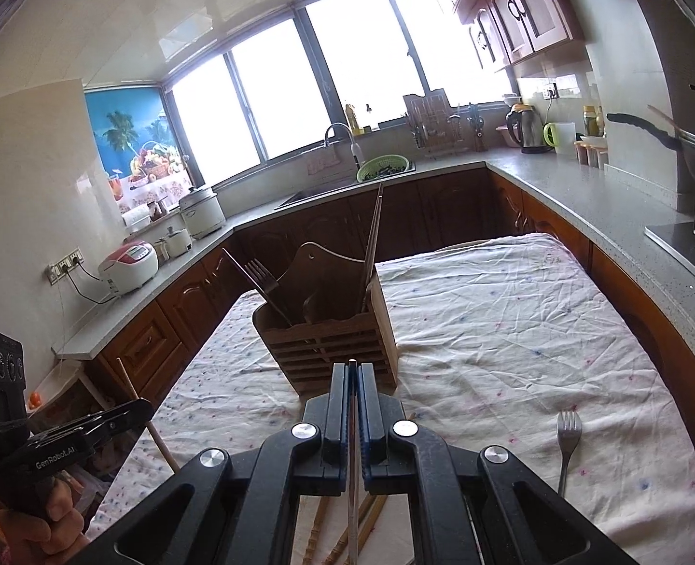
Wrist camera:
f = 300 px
Query: Find the distance between the point at x=450, y=144 and the camera. Report lengths in cm. Round it.
Result: 153
Query: Find the distance between the point at x=302, y=542 and the camera. Report lengths in cm. Round it.
Result: 20
Query: Find the distance between the point at x=406, y=72 and the camera. Report lengths in cm. Round it.
Result: 165
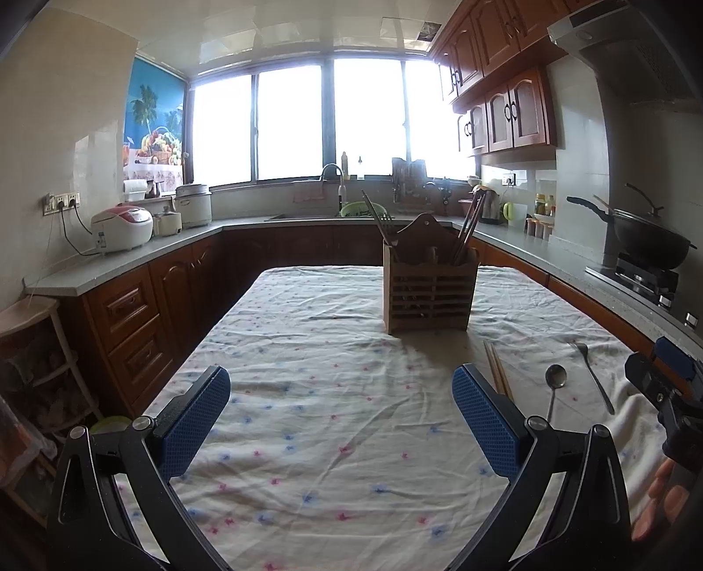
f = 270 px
Query: Find the distance between the point at x=298, y=177 and the camera. Report lengths in cm. Round it.
Result: 213
Query: Find the distance between the point at x=480, y=222 and the camera. Report lengths in cm. Round it.
Result: 154
Query: Find the distance between the point at x=353, y=208 and the camera. Report lengths in cm. Round it.
Result: 181
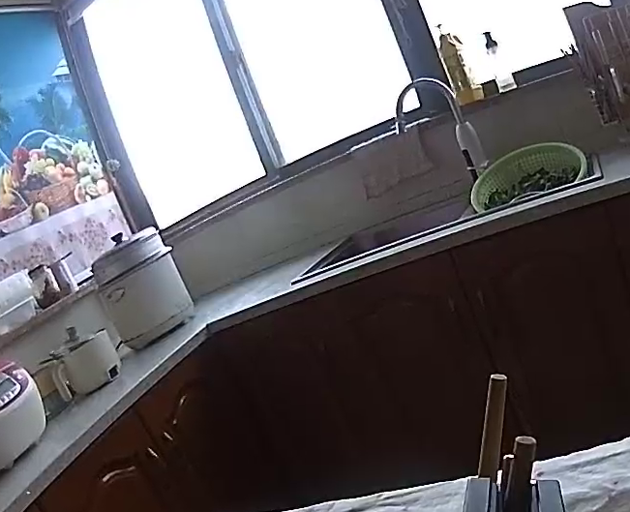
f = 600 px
Query: Find the distance between the point at x=594, y=42 and the camera. Report lengths in cm. Round it.
Result: 137
Query: Find the distance between the point at x=46, y=103 and the camera. Report lengths in cm. Round it.
Result: 222
Query: Find the distance between the point at x=570, y=485 and the camera. Report lengths in cm. Round it.
Result: 39
